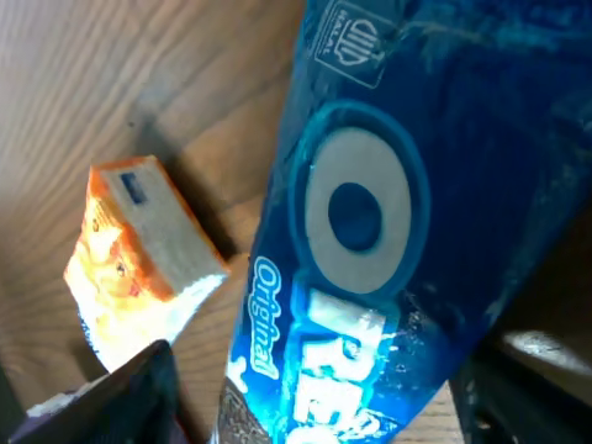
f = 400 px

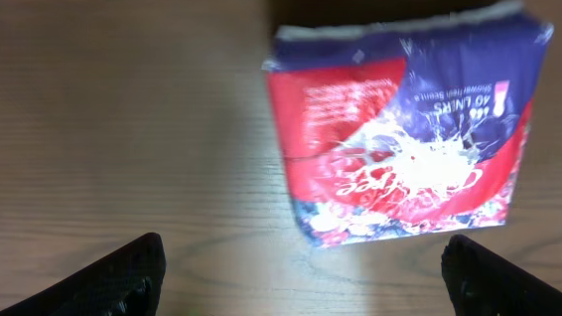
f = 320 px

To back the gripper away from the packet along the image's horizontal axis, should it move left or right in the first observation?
right
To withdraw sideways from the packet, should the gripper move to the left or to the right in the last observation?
left
